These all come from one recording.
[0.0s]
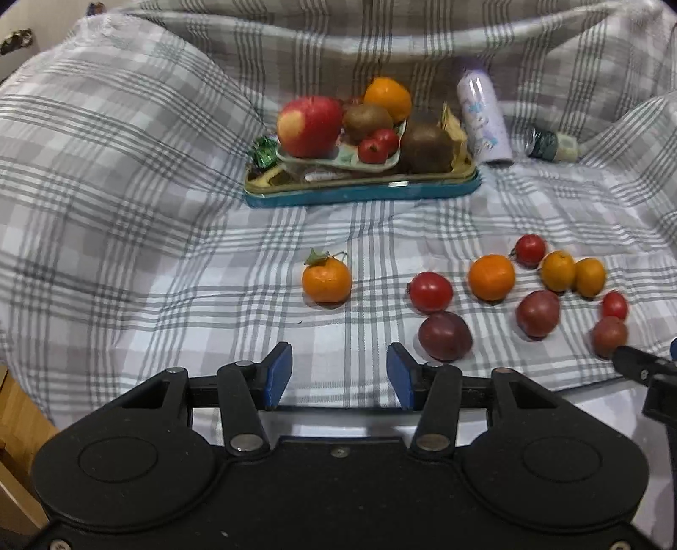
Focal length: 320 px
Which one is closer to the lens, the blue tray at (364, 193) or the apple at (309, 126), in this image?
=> The apple
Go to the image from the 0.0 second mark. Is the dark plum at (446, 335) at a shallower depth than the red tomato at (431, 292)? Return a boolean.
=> True
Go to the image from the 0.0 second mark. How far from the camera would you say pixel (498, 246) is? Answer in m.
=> About 0.306 m
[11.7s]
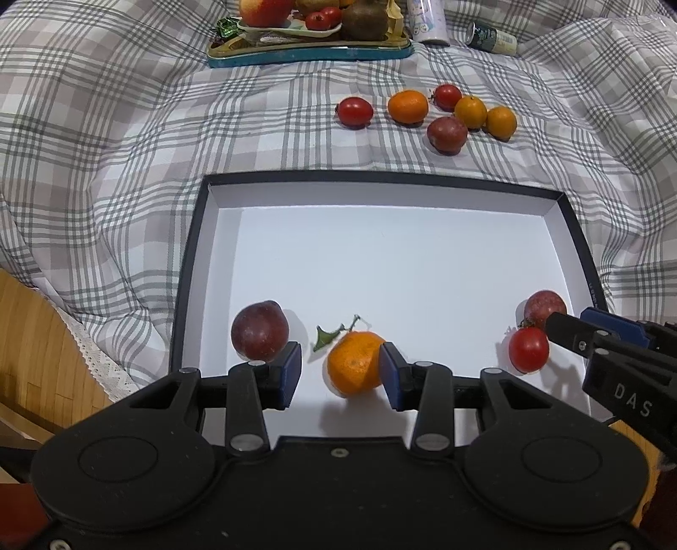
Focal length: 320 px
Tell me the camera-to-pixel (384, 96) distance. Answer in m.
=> About 0.338 m
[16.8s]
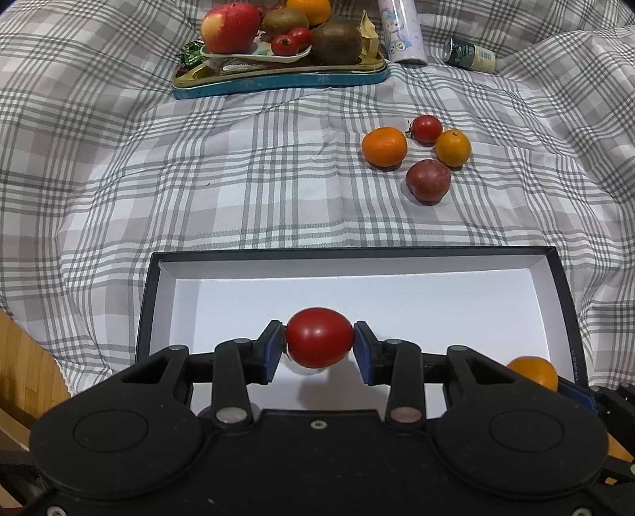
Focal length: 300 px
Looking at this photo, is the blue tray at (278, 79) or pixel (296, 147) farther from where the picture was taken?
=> The blue tray at (278, 79)
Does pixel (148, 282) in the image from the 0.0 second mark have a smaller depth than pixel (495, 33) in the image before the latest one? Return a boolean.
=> True
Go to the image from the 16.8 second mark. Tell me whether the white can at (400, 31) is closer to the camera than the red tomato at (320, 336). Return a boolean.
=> False
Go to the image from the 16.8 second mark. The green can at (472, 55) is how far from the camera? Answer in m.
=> About 0.390 m
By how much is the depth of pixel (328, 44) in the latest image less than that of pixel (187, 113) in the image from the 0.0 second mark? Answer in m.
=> 0.072 m
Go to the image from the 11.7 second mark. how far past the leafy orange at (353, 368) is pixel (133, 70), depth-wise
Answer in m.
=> About 0.104 m
